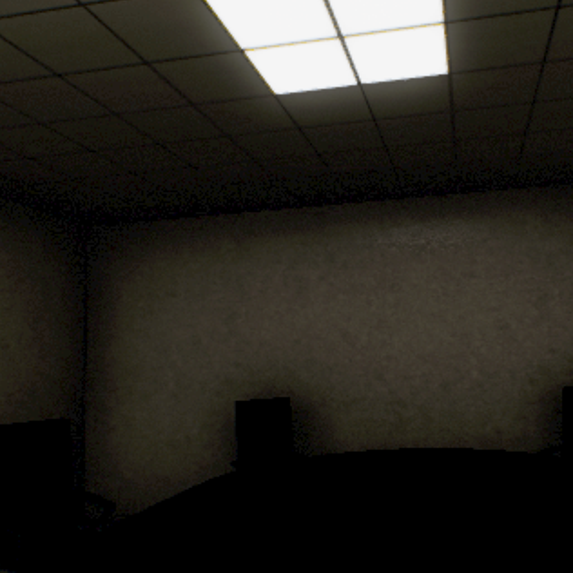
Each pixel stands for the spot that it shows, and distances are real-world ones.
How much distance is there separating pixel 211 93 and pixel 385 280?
106 inches

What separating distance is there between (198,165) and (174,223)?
5.61ft

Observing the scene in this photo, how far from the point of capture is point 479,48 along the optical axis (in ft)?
9.30

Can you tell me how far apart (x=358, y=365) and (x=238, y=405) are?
1.26 meters

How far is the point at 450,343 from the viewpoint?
523 cm

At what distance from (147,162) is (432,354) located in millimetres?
2934

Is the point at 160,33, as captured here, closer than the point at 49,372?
Yes

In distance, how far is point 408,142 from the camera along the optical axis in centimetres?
409

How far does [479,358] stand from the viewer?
513cm

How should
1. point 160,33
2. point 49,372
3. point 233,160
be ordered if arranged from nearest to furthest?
1. point 160,33
2. point 233,160
3. point 49,372

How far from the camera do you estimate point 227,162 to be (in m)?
4.54

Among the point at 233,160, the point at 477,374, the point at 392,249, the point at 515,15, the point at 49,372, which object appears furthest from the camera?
the point at 49,372

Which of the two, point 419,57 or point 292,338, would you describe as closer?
point 419,57

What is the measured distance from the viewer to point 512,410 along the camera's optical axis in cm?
498

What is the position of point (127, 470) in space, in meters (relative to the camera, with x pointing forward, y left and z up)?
(6.08, 1.54, -1.85)

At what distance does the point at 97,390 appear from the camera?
629 centimetres

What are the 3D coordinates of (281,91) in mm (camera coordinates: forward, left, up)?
(3359, 5, 1107)

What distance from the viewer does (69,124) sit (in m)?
3.87

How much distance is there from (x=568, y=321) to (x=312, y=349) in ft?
7.86

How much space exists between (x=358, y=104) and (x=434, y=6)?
3.34 feet

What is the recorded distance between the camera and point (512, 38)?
9.00 feet

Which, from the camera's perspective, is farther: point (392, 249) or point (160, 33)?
point (392, 249)

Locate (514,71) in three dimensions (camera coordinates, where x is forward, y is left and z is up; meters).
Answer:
(3.05, -1.26, 1.18)
